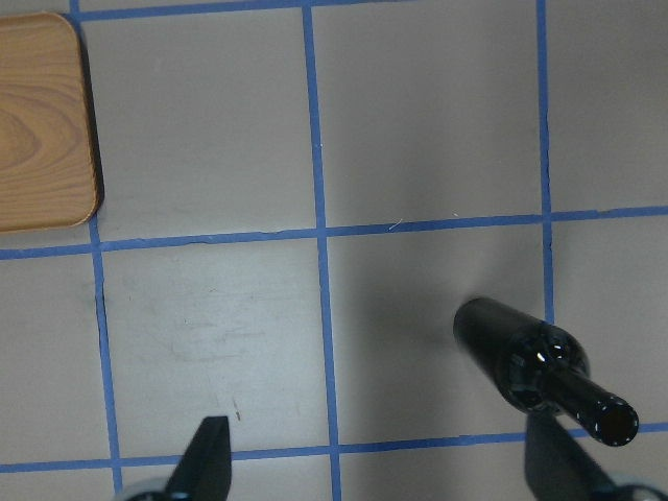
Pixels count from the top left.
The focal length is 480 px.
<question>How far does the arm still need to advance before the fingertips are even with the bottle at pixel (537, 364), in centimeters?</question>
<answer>18.5 centimeters.</answer>
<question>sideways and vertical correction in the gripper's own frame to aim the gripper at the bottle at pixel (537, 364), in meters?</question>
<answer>Right by 0.132 meters and down by 0.044 meters.</answer>
